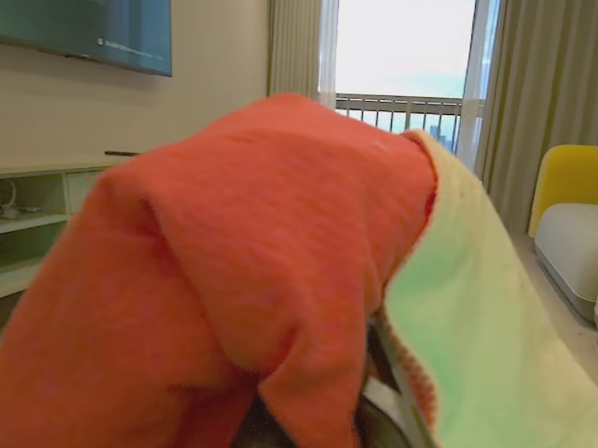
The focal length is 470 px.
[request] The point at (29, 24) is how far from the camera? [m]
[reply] 1.650 m
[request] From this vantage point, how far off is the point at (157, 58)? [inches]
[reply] 90.8 in
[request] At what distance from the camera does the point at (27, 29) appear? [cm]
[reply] 164.5 cm
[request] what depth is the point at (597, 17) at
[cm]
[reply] 317.3 cm
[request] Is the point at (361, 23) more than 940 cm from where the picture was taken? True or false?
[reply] false
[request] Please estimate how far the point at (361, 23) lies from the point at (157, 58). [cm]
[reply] 204.7 cm
